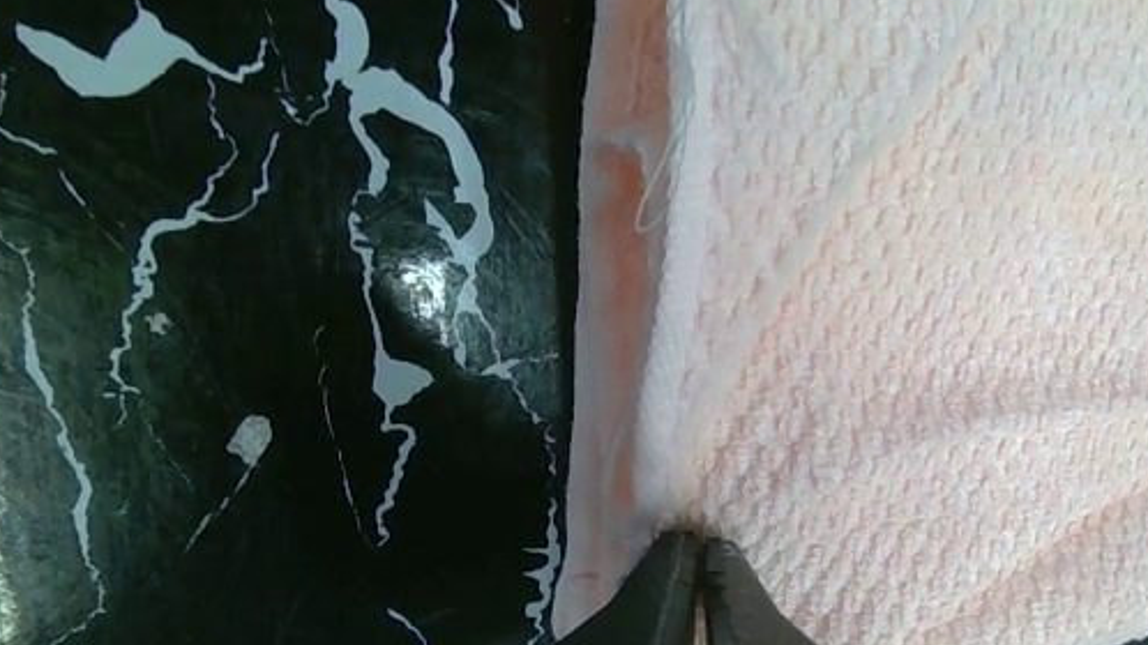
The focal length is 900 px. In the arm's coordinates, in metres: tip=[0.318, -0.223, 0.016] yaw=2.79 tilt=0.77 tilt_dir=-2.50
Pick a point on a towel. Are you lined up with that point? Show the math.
Towel: at (1013, 210)
Going straight down, the gripper lands at: (684, 560)
Gap right in the image ≈ 0.062 m
Gap up in the image ≈ 0.058 m
Image right, in the arm's axes = (cos(yaw), sin(yaw)) = (cos(2.79), sin(2.79)) = (-0.939, 0.344)
Image up, in the arm's axes = (-sin(yaw), cos(yaw)) = (-0.344, -0.939)
Move = gap right × image right + gap up × image up = 0.062 × (-0.939, 0.344) + 0.058 × (-0.344, -0.939) = (-0.078, -0.033) m
Goal = tip + move = (0.318, -0.223) + (-0.078, -0.033) = (0.240, -0.256) m
Distance to move = √((-0.078)² + (-0.033)²) = 0.085 m
Lined up (within 0.02 m)? 0.085 ≥ 0.02, so no
